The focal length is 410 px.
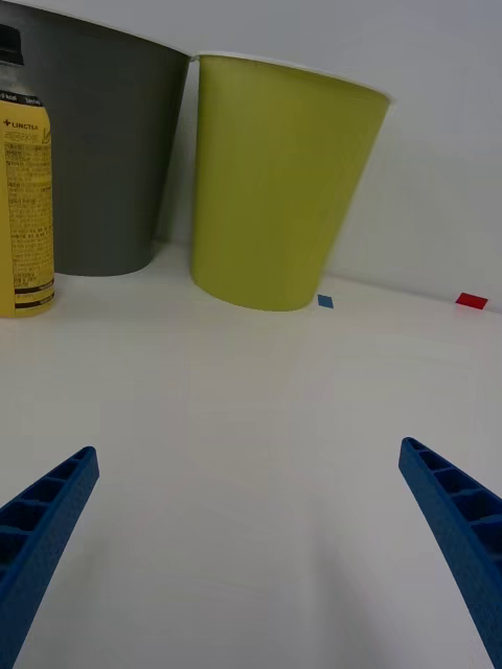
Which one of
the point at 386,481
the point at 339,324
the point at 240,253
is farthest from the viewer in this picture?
the point at 339,324

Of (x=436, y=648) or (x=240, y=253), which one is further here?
(x=240, y=253)

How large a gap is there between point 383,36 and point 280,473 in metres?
0.498

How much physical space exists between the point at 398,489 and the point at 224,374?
0.496 ft

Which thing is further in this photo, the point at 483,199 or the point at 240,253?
the point at 483,199

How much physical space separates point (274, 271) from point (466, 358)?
23.6cm

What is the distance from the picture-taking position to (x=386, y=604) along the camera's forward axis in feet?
0.625

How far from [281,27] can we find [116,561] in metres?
0.545

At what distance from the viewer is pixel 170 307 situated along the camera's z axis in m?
0.416

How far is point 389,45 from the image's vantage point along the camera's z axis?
47.0 cm

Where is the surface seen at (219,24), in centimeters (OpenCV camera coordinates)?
(-3.5, -35.8, 46.7)

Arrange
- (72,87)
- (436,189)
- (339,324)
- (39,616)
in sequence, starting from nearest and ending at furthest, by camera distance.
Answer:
1. (39,616)
2. (72,87)
3. (339,324)
4. (436,189)

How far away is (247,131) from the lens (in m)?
0.364

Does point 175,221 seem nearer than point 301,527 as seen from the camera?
No

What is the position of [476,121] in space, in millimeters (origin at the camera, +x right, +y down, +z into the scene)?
(282, -267, 505)

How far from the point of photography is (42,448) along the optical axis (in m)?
0.230

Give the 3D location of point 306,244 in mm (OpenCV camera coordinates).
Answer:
(59, -95, 425)

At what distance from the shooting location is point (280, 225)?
0.405 metres

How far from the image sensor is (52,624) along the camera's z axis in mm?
158

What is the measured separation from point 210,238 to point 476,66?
0.376m

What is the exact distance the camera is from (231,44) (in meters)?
0.476

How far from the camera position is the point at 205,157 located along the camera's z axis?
0.405 meters

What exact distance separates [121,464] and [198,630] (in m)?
0.096
